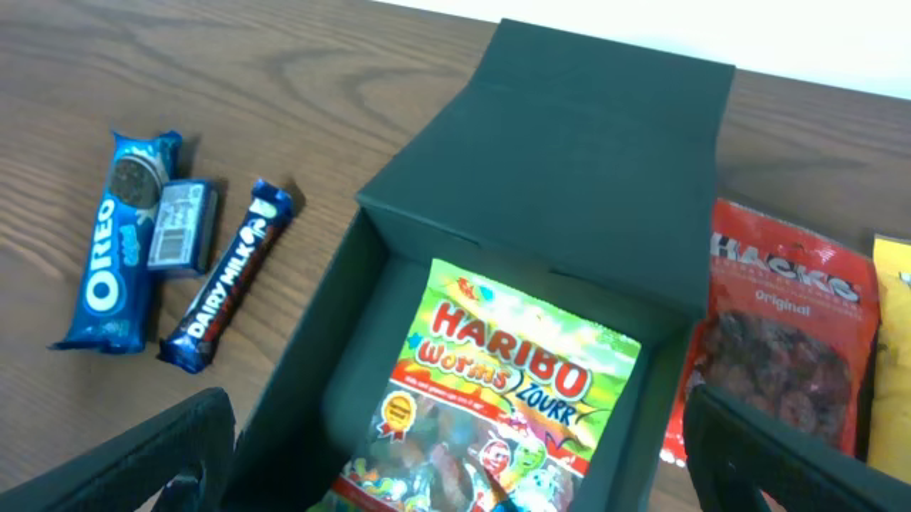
Operator: To carry the yellow packet @ [897, 269] over to the dark blue packet @ [118, 282], should the arm head toward the left side of the frame?
Robot: yes
Operator: If I tell a helper to swap the dark blue packet @ [118, 282] with the yellow packet @ [897, 269], in which direction would they carry the dark blue packet @ [118, 282] across the image, right or left?
Robot: right
